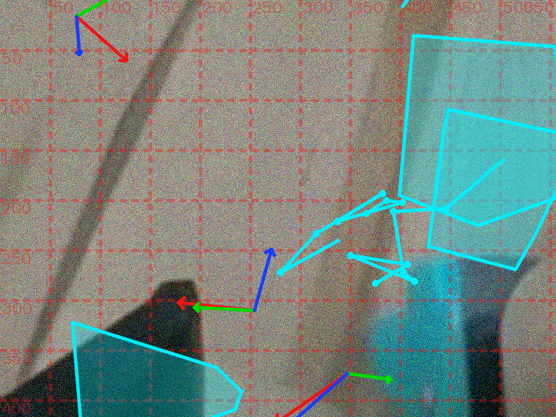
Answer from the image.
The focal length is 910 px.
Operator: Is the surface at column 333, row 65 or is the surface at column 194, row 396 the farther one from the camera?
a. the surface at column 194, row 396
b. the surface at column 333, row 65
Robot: b
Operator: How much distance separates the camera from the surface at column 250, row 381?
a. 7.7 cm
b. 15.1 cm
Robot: b
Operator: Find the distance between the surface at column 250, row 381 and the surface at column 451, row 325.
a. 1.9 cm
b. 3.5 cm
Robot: b
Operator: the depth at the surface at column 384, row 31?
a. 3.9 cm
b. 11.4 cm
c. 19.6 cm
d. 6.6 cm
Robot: c
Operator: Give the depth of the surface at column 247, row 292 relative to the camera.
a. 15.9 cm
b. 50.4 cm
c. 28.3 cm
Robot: a
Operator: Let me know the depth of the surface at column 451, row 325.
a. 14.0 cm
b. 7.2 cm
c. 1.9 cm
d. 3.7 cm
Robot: a
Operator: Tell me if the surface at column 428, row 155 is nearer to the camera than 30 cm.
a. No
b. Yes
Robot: b
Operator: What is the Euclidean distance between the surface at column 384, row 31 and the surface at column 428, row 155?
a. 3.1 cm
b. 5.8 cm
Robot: a
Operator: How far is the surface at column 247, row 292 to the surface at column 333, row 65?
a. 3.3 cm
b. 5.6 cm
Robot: b
